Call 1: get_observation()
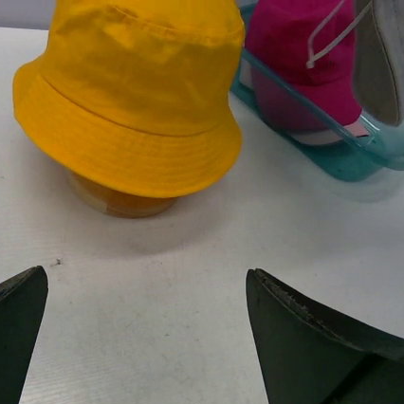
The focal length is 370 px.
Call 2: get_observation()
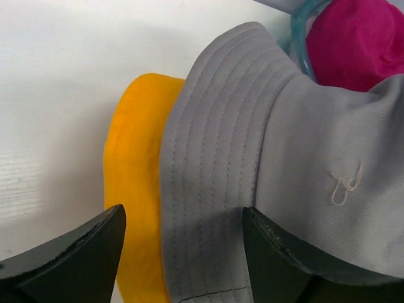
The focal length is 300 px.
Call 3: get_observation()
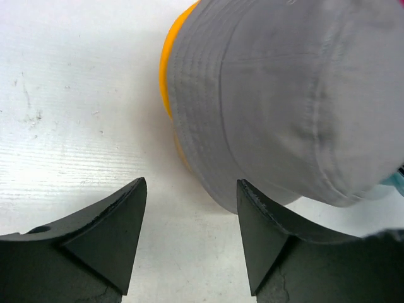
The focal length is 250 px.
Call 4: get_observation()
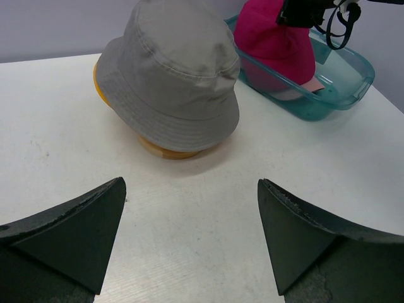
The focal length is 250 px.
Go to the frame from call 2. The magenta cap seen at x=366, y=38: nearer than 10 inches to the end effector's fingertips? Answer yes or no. no
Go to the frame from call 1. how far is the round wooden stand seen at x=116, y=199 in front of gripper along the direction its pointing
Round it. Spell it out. eight inches
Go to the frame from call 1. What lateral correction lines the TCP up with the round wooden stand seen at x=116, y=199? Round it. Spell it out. two inches left
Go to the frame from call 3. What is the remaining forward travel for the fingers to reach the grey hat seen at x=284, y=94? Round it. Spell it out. two inches
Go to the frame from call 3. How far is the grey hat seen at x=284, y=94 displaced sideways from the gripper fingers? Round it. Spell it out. two inches right
